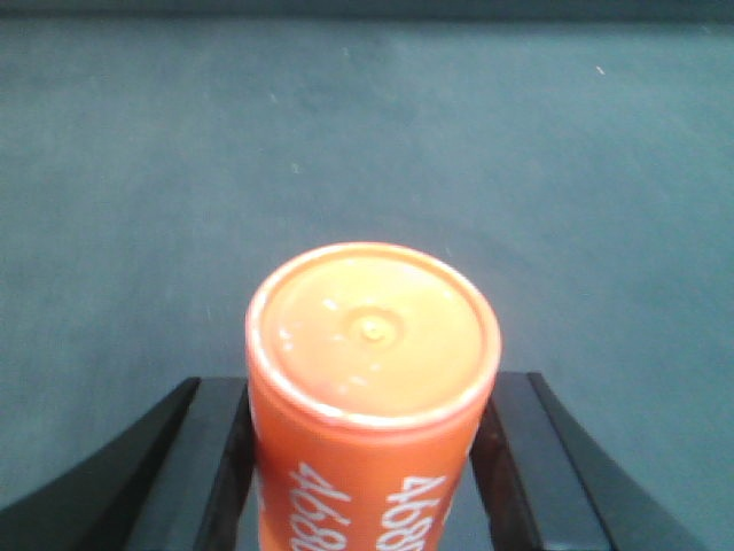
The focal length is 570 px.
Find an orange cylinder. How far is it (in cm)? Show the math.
Position in the image: (373, 341)
Edge pixels: (249, 397), (486, 397)
Size in the image = 486 − 249 = 237 px
Real size ≈ 4.0 cm
Distance = focal length × real size / size in the image = 570 × 4.0 / 237 = 9.6 cm
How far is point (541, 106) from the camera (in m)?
0.656
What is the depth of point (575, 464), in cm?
8.7
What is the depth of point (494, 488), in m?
0.094
